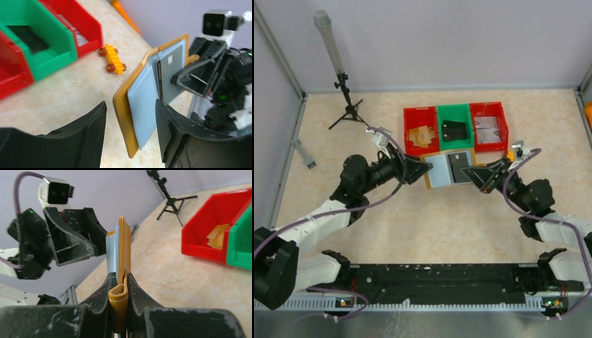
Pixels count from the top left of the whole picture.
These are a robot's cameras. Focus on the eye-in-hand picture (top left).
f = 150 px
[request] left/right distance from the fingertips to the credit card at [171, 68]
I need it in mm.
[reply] 52 mm to the right.
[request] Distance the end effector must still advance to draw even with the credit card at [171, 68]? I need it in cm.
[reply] 6.8 cm.
